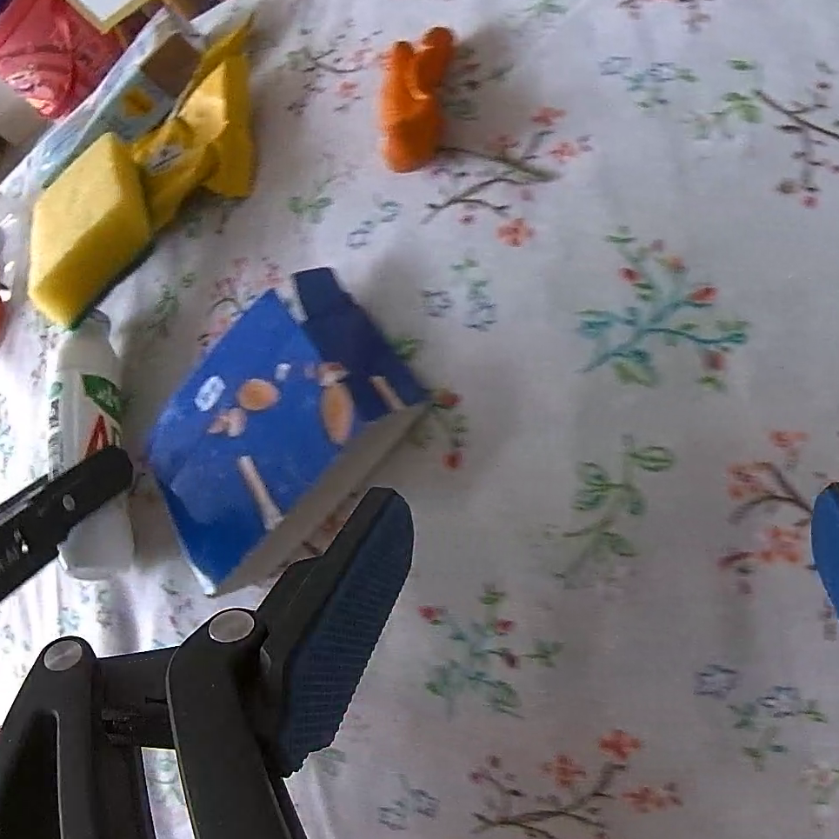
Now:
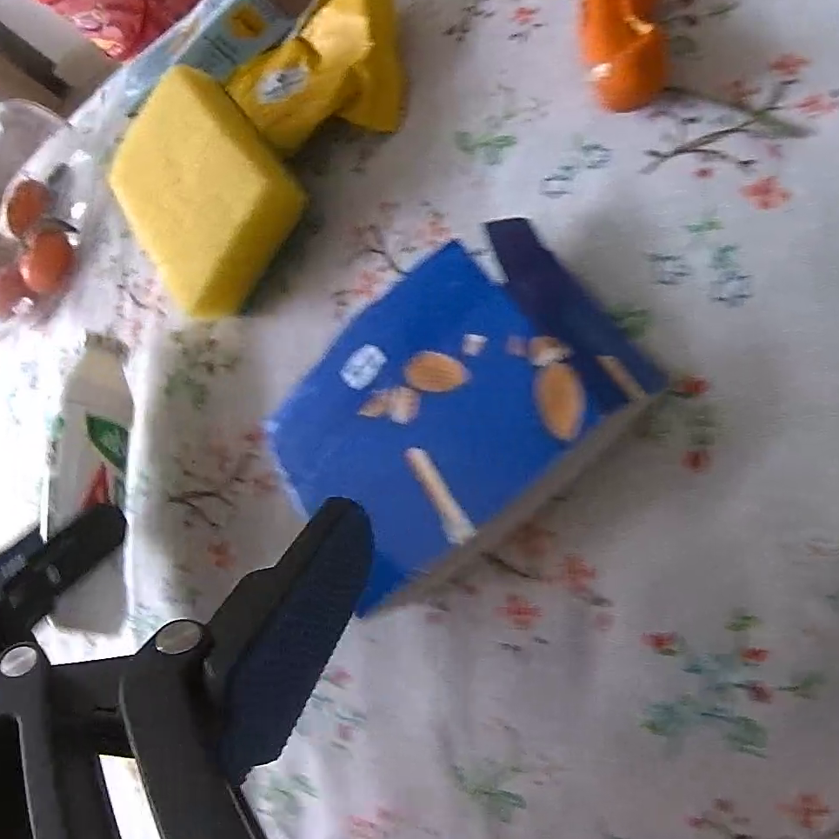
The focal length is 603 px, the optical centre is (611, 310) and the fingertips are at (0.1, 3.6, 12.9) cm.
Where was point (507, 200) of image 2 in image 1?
[324, 252]
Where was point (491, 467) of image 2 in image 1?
[292, 468]
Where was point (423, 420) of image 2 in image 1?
[249, 433]
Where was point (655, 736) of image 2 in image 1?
[435, 697]
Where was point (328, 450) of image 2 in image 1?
[187, 462]
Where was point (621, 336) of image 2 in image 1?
[398, 360]
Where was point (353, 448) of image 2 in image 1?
[204, 459]
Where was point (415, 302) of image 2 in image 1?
[246, 339]
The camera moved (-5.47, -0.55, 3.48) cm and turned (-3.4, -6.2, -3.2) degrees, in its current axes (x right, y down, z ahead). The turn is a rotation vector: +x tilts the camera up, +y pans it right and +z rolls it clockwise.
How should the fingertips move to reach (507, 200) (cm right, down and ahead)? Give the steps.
Match in image 1: (324, 252)
Lens distortion: too large to triangulate
Depth ≈ 19.4 cm
Right of the camera = (x − centre x) × depth / focal length = (507 − 611) × 19.4 / 603 = -3.3 cm
Down from the camera = (y − centre y) × depth / focal length = (200 − 310) × 19.4 / 603 = -3.5 cm
From the fingertips = (right, down, depth) − fingertips = (-3.3, -3.5, 19.4) − (0.1, 3.6, 12.9) = (-3.4, -7.1, 6.5) cm
Between the fingers? no
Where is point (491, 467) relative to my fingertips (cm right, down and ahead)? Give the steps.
Match in image 1: (292, 468)
Lens distortion: too large to triangulate
Depth ≈ 13.8 cm
Right of the camera ≈ -2.9 cm
Down from the camera ≈ 3.7 cm
From the fingertips = (right, down, depth) − fingertips = (-2.9, 3.7, 13.8) − (0.1, 3.6, 12.9) = (-3.0, 0.1, 0.9) cm
Between the fingers? maybe
